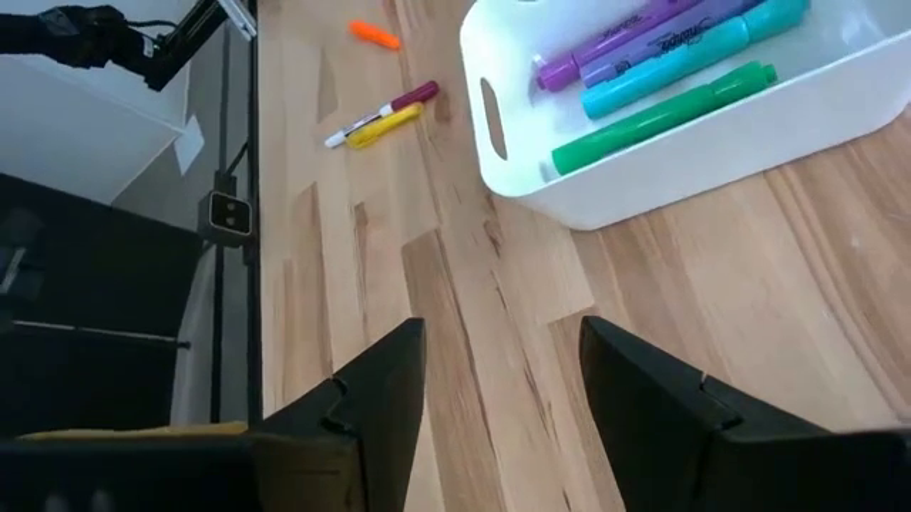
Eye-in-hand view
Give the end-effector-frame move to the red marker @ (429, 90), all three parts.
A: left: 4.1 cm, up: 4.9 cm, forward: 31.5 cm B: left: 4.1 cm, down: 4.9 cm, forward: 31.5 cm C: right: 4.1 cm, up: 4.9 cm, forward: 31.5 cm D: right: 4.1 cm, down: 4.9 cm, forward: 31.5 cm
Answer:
A: left: 4.1 cm, up: 4.9 cm, forward: 31.5 cm
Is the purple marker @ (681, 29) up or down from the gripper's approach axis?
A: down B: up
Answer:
B: up
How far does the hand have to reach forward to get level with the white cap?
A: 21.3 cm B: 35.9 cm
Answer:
B: 35.9 cm
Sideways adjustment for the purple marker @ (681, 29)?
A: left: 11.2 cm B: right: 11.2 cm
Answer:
B: right: 11.2 cm
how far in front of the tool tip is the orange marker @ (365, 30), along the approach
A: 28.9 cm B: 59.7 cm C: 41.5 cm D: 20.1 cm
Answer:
C: 41.5 cm
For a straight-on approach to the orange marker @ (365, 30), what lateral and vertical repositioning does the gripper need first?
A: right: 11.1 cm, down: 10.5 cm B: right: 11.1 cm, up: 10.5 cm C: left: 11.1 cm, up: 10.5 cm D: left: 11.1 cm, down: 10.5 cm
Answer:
C: left: 11.1 cm, up: 10.5 cm
